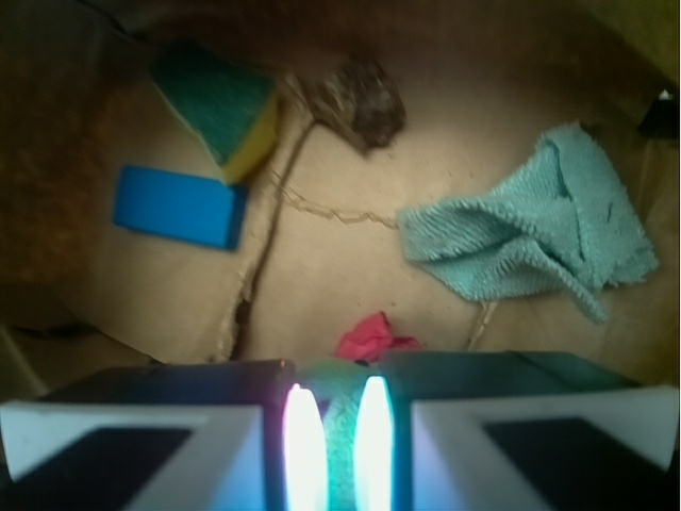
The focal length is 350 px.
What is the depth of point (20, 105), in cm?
14.9
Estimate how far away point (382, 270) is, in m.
0.172
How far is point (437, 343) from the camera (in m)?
0.167
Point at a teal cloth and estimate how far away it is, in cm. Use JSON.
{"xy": [559, 226], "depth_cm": 13.3}
